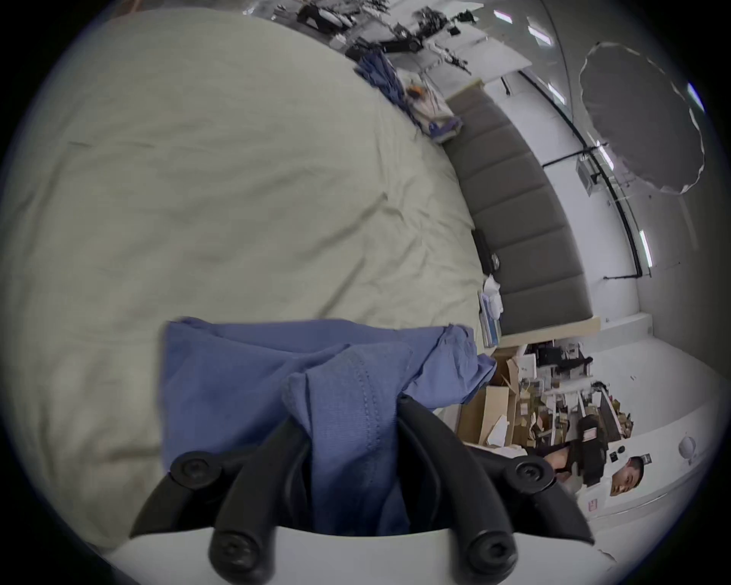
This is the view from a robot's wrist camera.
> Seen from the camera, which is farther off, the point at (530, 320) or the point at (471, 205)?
the point at (471, 205)
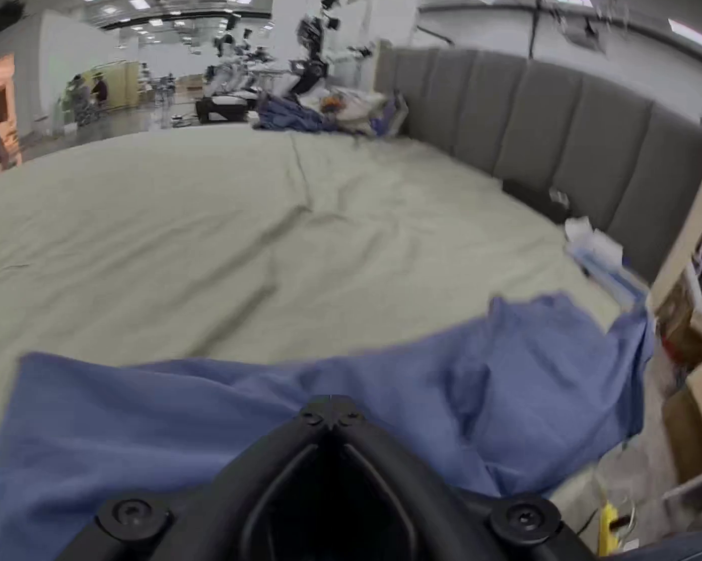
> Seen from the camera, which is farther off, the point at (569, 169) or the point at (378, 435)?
the point at (569, 169)
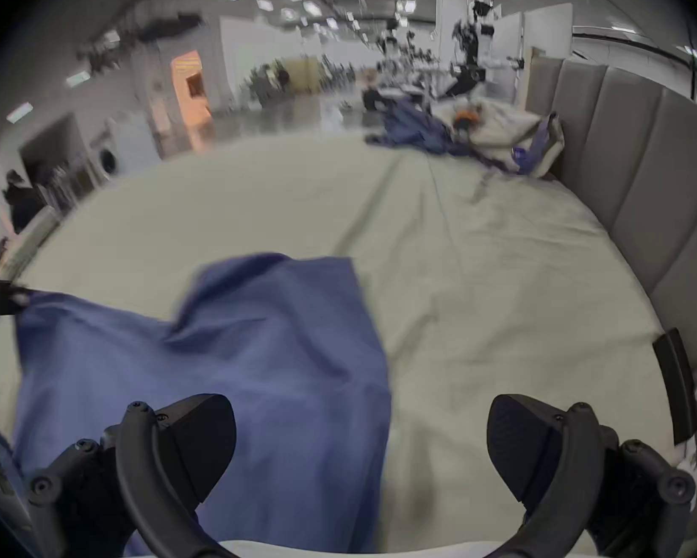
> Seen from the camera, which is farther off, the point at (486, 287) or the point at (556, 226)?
the point at (556, 226)
